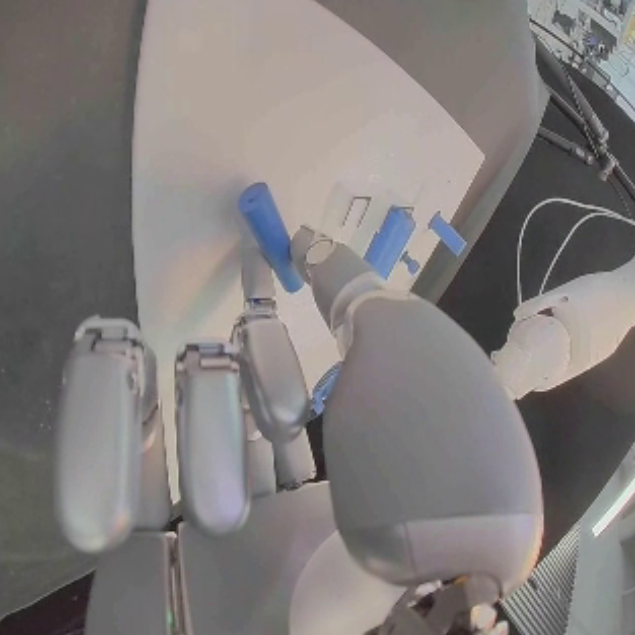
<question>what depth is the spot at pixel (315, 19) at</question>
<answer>8.5cm or so.</answer>
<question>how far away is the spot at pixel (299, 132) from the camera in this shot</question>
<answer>About 11.6cm.</answer>
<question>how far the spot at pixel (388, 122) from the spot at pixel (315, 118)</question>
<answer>Roughly 6.0cm.</answer>
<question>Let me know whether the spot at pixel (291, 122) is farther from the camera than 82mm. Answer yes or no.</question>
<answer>Yes</answer>
